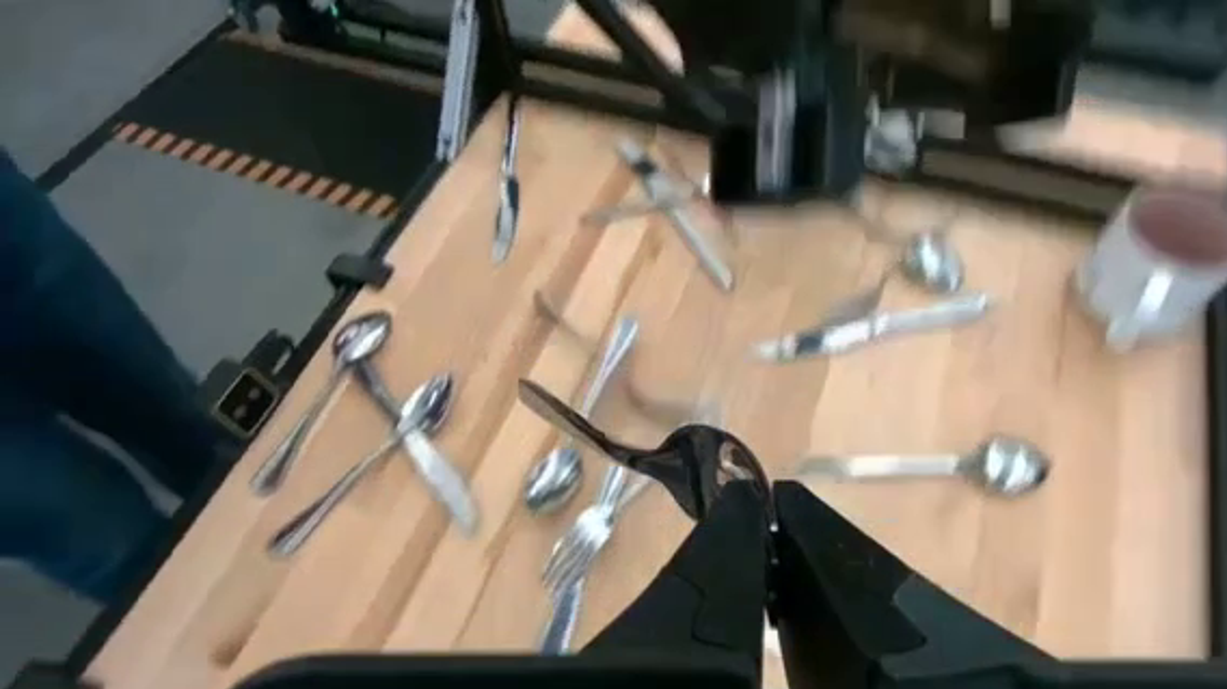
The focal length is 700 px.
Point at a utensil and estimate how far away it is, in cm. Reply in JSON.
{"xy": [361, 335], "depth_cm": 59.7}
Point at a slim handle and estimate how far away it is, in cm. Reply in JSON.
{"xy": [627, 331], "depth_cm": 60.2}
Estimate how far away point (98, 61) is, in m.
2.23
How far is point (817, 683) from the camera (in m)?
0.07
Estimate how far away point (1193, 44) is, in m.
2.03
